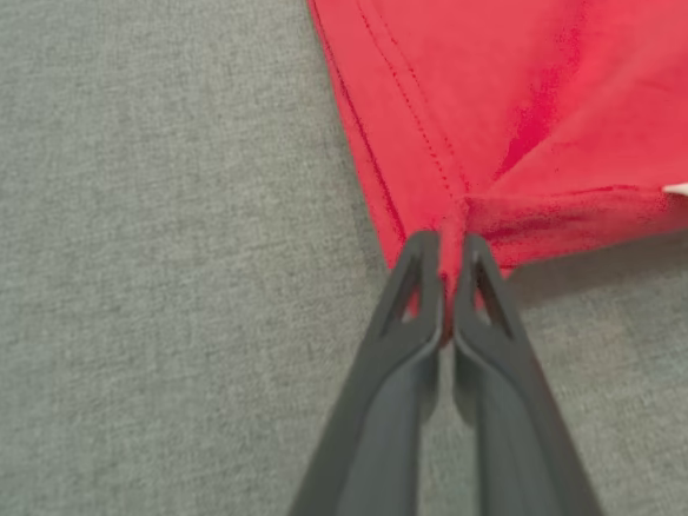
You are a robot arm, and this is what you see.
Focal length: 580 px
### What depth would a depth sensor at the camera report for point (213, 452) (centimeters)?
It's about 12.5 cm away.

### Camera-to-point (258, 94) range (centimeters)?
The camera is 17.1 cm from point (258, 94).

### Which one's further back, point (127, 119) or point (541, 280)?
Point (127, 119), I'd say.

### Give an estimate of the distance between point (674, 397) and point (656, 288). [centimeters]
About 2.6 cm apart.

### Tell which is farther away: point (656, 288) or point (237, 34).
Point (237, 34) is the farther one.

